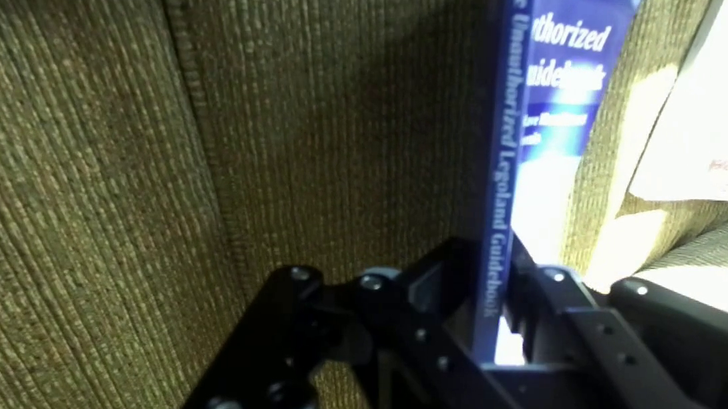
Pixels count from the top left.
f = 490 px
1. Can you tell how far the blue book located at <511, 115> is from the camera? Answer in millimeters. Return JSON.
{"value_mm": 119}
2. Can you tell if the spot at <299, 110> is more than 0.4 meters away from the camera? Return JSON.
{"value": false}
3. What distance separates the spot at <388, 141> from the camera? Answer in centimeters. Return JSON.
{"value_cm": 20.3}
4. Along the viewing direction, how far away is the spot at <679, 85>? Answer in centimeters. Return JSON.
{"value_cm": 25.7}
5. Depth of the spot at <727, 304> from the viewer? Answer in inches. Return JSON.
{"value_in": 11.2}
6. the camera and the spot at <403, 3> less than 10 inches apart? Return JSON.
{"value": true}
